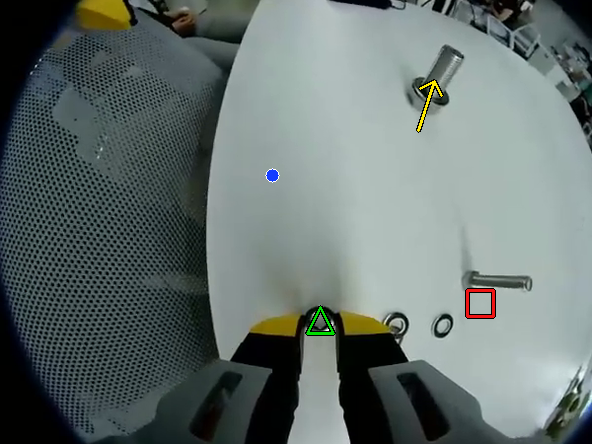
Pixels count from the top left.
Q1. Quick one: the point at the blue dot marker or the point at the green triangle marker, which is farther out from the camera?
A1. The point at the blue dot marker.

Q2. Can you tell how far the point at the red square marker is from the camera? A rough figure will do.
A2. 0.11 m.

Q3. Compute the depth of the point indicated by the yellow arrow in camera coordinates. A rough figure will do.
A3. 0.11 m.

